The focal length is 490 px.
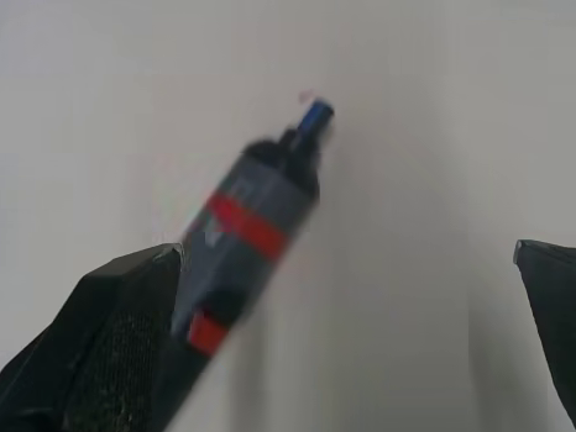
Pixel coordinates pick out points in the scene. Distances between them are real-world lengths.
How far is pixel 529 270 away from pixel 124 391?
3.03 inches

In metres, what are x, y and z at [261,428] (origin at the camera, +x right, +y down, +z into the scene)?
(-0.009, 0.076, 0.175)

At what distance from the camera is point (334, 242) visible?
191 millimetres

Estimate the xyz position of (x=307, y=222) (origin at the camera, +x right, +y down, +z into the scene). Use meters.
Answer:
(0.008, 0.003, 0.198)

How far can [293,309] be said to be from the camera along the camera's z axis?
0.613 feet

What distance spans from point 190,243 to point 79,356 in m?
0.117

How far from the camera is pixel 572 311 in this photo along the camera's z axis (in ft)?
0.258

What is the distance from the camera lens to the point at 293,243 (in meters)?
0.197

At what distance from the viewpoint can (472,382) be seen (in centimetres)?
14.7

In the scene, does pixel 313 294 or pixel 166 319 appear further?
pixel 313 294

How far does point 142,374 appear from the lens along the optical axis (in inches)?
3.17

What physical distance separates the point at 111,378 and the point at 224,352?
0.125 meters

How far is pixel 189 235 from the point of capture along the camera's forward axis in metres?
0.182

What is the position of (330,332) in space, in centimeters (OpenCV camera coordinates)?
(1.6, 4.3, 17.8)

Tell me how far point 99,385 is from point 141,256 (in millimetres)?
31

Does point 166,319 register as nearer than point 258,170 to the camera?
Yes

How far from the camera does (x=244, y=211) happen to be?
177 mm

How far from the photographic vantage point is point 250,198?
17.7cm

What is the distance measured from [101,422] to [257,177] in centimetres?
12.1

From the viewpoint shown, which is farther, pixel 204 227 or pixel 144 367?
pixel 204 227

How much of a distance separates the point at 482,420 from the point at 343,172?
104mm
